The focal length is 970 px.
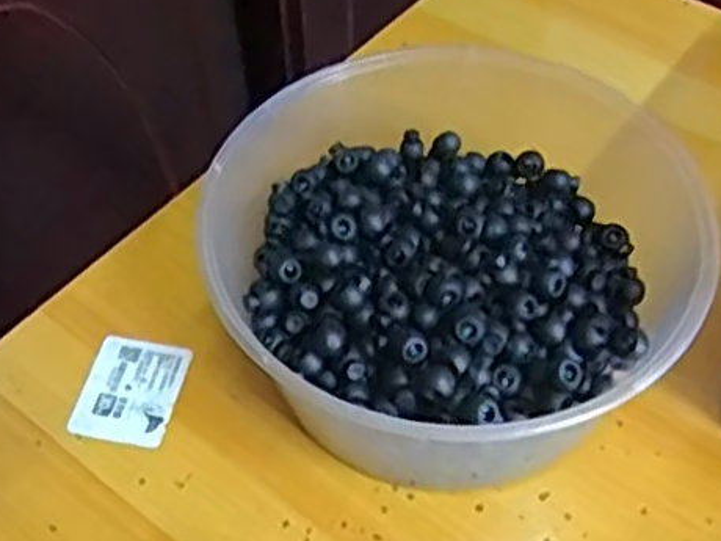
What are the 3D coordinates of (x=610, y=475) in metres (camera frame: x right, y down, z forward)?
(0.118, 0.097, 0.464)

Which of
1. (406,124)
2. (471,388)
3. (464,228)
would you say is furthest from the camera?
(406,124)

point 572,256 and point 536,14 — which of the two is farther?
point 536,14

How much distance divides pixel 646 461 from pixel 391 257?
0.511ft

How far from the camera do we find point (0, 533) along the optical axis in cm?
44.8

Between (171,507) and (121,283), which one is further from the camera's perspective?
(121,283)

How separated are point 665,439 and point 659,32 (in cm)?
31.1

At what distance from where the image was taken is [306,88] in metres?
0.486

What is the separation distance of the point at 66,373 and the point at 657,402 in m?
0.301

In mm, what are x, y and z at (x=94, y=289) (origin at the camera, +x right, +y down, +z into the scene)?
(-146, 10, 532)

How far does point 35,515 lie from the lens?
0.456 metres

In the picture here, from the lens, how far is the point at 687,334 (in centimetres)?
39.9

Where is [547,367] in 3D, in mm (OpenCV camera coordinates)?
(86, 45, 450)

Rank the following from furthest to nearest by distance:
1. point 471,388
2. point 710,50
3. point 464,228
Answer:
point 710,50
point 464,228
point 471,388

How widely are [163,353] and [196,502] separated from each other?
86 millimetres

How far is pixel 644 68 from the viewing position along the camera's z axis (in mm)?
636

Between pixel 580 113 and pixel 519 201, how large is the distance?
0.204ft

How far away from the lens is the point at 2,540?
446mm

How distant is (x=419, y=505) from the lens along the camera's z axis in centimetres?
45.9

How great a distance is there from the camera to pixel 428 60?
50.3 cm

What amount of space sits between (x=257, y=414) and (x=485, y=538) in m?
0.127

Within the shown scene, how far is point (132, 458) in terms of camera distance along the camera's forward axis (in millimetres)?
476

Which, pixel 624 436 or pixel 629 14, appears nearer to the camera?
pixel 624 436
